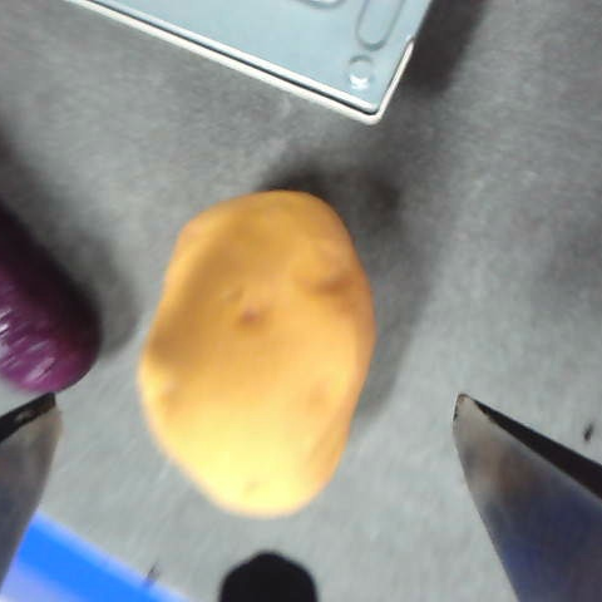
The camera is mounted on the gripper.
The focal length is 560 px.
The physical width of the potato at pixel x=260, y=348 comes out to 0.059 m.
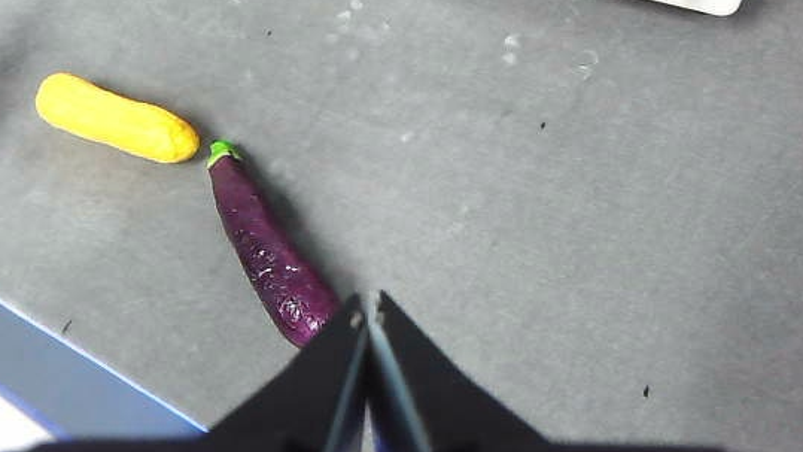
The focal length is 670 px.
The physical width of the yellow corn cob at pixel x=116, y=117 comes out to 0.035 m.
